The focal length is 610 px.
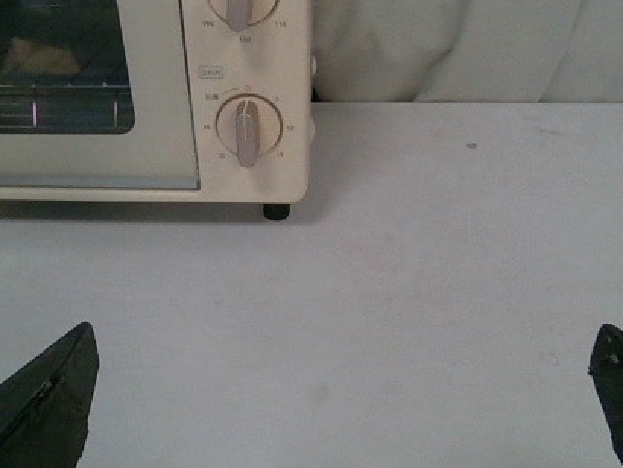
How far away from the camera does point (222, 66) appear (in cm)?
31.0

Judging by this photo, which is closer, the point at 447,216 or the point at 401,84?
the point at 447,216

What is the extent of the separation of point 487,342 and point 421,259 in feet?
0.24

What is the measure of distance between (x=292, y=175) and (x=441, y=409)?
0.495ft

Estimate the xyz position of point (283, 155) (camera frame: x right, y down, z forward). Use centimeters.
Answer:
(-1.6, -4.5, 34.2)

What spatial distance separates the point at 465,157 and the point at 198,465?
326 mm

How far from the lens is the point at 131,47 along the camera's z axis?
1.014 feet

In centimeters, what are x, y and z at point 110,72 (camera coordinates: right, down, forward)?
(-10.9, -8.8, 32.0)

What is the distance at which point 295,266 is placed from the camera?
359 mm

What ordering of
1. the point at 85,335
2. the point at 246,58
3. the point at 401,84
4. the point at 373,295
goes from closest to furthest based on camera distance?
1. the point at 85,335
2. the point at 246,58
3. the point at 373,295
4. the point at 401,84

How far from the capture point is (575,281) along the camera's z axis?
35.9 centimetres

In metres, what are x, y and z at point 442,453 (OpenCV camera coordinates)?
(0.055, 0.092, 0.260)

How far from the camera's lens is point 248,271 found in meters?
0.35

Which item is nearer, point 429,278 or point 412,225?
point 429,278

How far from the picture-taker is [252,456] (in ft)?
0.83

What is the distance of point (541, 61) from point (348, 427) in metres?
0.40

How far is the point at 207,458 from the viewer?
25.2cm

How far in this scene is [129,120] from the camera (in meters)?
0.34

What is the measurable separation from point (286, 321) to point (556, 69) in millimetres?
373

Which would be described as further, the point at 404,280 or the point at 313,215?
the point at 313,215

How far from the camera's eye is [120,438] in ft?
0.85

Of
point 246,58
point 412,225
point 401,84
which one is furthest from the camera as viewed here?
point 401,84

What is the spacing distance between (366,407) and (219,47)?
0.19 meters
